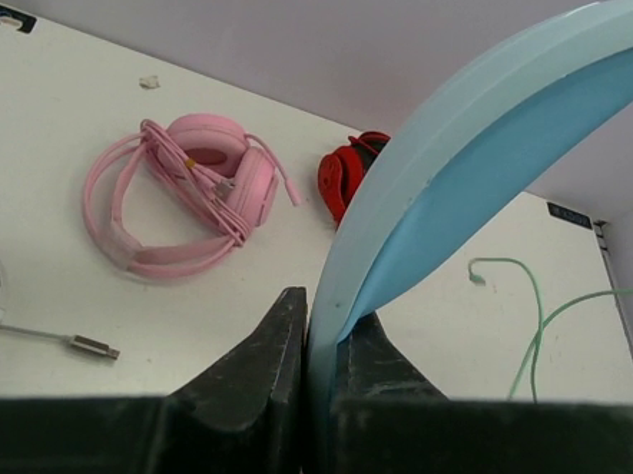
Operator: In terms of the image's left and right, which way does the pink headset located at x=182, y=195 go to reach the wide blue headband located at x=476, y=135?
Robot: Right
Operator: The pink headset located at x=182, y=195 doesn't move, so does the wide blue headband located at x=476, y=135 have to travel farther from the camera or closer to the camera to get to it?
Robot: Farther
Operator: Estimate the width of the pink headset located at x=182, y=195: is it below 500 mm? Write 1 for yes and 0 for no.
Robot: 1
